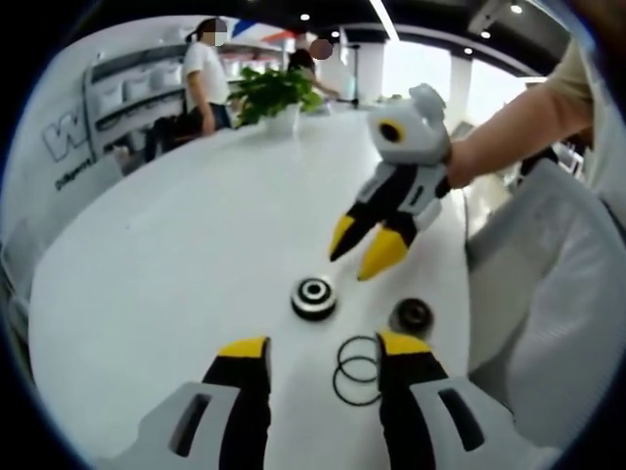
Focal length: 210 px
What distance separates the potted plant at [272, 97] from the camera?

23.5 inches.

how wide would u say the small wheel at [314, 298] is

1.6 inches.

